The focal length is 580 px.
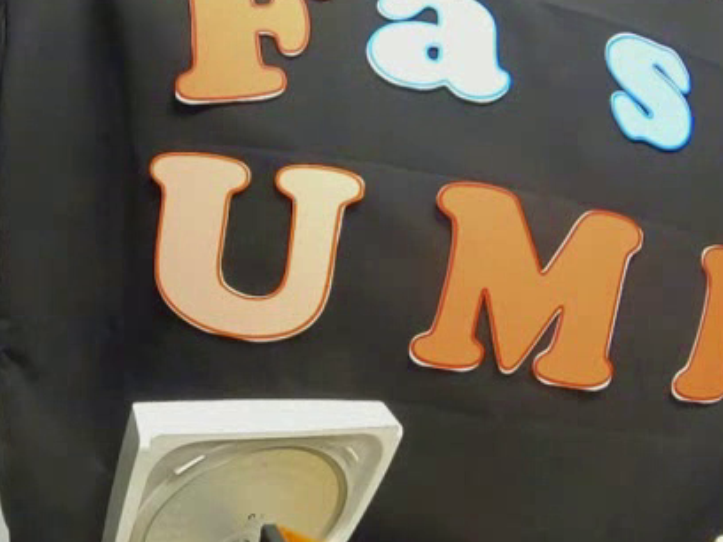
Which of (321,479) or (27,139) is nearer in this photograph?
(321,479)

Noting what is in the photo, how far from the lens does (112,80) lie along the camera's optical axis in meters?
0.810

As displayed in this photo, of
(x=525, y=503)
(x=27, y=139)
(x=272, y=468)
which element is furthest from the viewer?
(x=525, y=503)

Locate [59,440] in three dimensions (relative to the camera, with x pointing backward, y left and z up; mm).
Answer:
(-825, 499, -335)

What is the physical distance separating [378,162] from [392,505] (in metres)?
0.595

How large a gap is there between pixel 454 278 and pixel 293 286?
24.1 centimetres

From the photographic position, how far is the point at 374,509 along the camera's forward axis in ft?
2.771

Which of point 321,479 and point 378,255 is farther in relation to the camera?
point 378,255

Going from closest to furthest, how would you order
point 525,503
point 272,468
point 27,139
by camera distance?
point 272,468 < point 27,139 < point 525,503

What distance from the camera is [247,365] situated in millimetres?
835

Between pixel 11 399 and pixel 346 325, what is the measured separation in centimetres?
58.3

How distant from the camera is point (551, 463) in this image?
0.860 m

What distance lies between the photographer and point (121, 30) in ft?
2.604

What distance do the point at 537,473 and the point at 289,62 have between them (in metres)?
0.823

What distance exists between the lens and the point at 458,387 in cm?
84.7

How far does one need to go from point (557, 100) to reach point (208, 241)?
0.621 m

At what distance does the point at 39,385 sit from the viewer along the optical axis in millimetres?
811

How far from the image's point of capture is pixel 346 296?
0.834 meters

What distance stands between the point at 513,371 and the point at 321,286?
33.4 centimetres

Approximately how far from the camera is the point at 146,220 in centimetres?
81.6

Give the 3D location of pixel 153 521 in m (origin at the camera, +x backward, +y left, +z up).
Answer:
(-0.321, 0.125, -0.189)

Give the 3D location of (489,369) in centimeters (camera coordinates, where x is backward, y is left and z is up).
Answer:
(-84.9, -20.5, -16.1)
